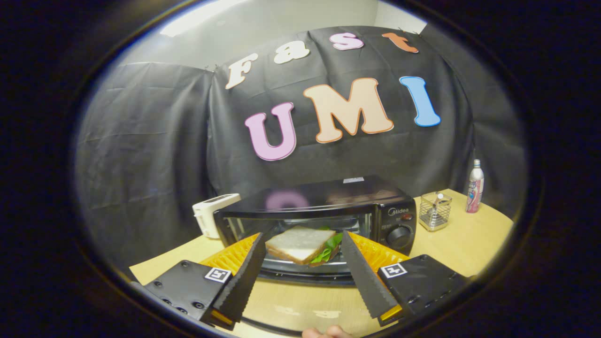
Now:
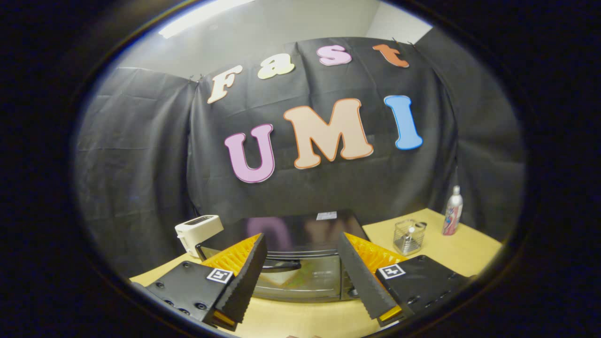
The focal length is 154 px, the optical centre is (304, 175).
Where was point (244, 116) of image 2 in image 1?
[264, 97]
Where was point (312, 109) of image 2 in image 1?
[331, 87]
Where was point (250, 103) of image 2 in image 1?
[269, 85]
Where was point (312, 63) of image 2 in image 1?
[326, 48]
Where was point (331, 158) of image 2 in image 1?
[353, 133]
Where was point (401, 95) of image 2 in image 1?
[415, 76]
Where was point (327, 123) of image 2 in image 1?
[347, 99]
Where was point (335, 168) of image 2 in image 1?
[357, 143]
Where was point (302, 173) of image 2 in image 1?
[324, 148]
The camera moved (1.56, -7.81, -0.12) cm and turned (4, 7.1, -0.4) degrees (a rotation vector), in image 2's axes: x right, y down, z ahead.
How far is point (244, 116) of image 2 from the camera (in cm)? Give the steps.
Same point in image 1: (264, 97)
Lens distortion: too large to triangulate
Depth: about 72.5 cm
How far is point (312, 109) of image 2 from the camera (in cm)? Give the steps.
Same point in image 1: (331, 87)
Lens distortion: too large to triangulate
Depth: about 63.6 cm
